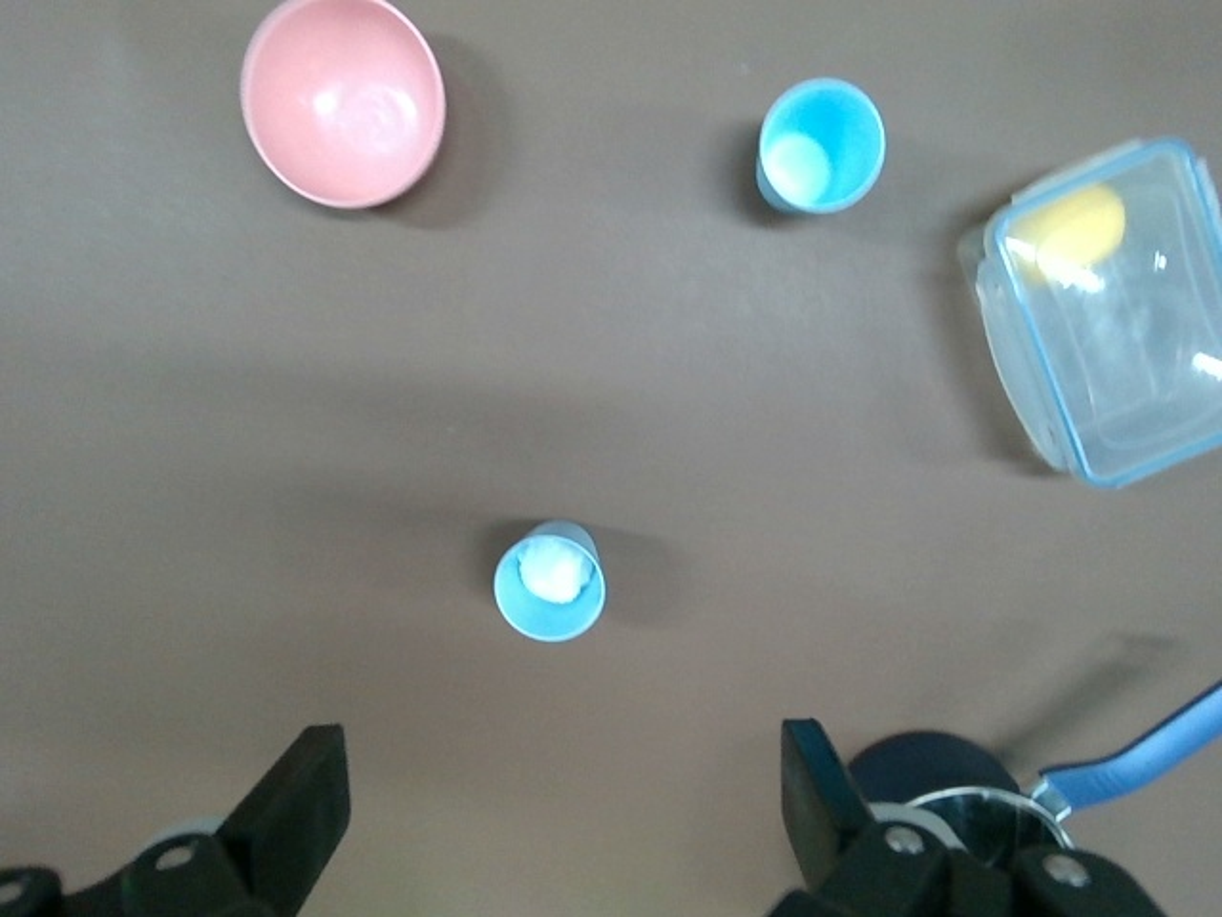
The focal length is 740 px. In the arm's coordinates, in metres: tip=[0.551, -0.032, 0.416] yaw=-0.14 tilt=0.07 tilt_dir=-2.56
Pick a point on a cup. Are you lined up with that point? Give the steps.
Cup: at (548, 587)
Going straight down, the gripper lands at: (624, 452)
Offset right in the picture ≈ -0.058 m
Offset up in the picture ≈ -0.100 m
Picture right, in the arm's axes = (cos(yaw), sin(yaw)) = (cos(-0.14), sin(-0.14)) = (0.990, -0.140)
Picture up, in the arm's axes = (-sin(yaw), cos(yaw)) = (0.140, 0.990)
Move = offset right · picture right + offset up · picture up = -0.058 · (0.990, -0.140) + (-0.100) · (0.140, 0.990) = (-0.071, -0.091) m
New position = tip + move = (0.551, -0.032) + (-0.071, -0.091) = (0.480, -0.123) m
Length of the move = √((-0.071)² + (-0.091)²) = 0.115 m
Lined up (within 0.02 m)? 0.115 ≥ 0.02, so no
